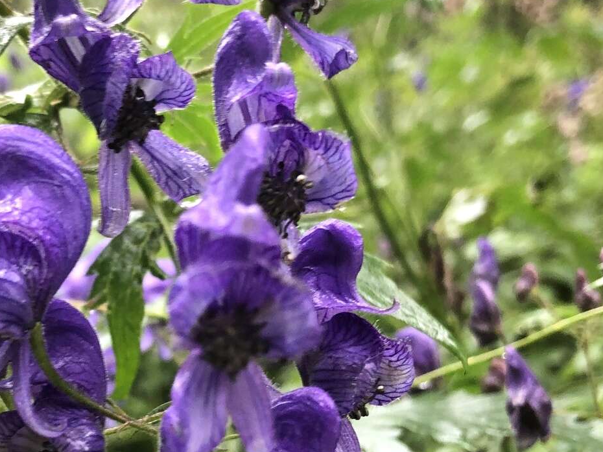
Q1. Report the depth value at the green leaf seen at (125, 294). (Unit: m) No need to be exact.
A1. About 0.18 m.

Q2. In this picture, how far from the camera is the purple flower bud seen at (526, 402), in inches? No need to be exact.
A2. About 9 in.

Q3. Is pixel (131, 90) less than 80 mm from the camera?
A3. No.

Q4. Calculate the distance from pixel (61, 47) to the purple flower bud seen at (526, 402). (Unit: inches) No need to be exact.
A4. About 5 in.

